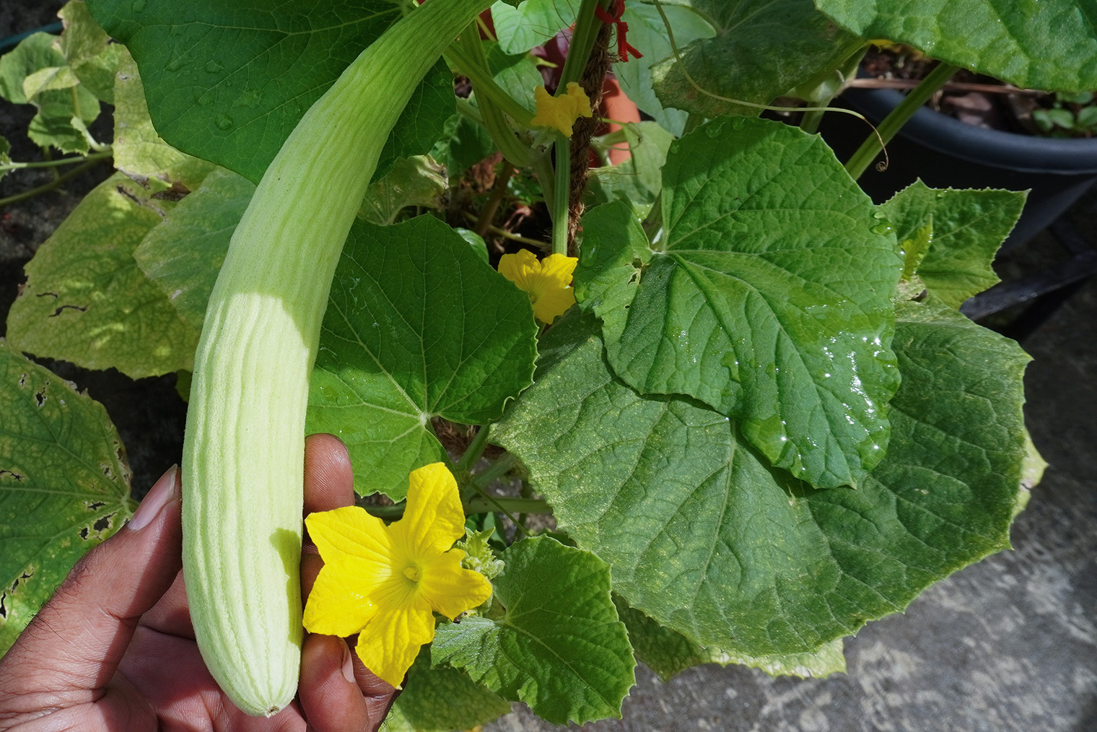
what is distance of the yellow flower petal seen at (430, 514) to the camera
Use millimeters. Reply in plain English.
Approximately 366 millimeters.

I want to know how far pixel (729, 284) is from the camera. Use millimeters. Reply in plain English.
It's 440 millimeters away.

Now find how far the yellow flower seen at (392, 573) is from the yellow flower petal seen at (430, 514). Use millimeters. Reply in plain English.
The distance is about 36 millimeters.

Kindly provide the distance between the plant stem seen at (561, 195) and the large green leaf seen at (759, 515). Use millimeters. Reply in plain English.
Roughly 183 millimeters in a straight line.

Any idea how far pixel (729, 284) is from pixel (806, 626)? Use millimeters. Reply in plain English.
Roughly 147 millimeters.

